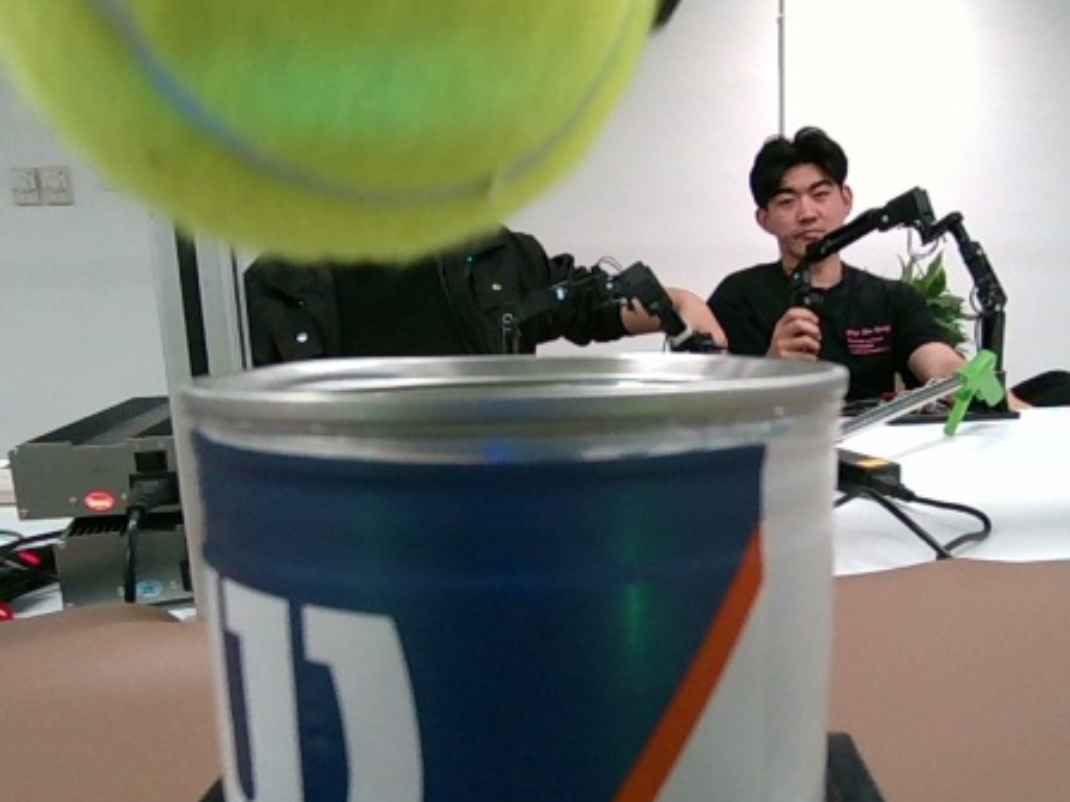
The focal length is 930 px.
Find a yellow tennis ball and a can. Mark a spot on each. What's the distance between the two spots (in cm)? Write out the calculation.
Yellow tennis ball: pixel (348, 63), depth ≈ 13.3 cm
Can: pixel (518, 594), depth ≈ 8.9 cm
Gap in the image plane ≈ 7.6 cm
Depth gap = 13.3 − 8.9 = 4.4 cm
Straight-line distance = √(gap in the image plane² + depth gap²) = √(7.6² + 4.4²) = 8.8 cm
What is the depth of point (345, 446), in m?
0.088
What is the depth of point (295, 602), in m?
0.094
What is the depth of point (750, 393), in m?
0.096
